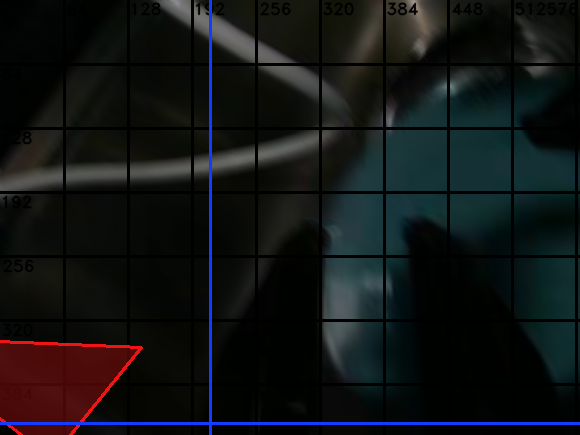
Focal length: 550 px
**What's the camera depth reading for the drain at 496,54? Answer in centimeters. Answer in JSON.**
{"value_cm": 36.7}

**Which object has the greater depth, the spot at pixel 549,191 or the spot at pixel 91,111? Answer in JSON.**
{"value": "spot at pixel 91,111"}

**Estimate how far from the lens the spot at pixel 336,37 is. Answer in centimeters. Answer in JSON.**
{"value_cm": 49.2}

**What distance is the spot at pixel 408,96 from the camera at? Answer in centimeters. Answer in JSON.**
{"value_cm": 36.7}

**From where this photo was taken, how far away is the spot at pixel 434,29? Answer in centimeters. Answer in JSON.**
{"value_cm": 48.6}

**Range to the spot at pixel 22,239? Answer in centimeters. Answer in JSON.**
{"value_cm": 31.1}

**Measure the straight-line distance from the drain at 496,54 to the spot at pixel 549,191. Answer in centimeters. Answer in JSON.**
{"value_cm": 24.6}

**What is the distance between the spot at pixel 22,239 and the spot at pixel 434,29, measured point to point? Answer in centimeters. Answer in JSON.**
{"value_cm": 37.6}

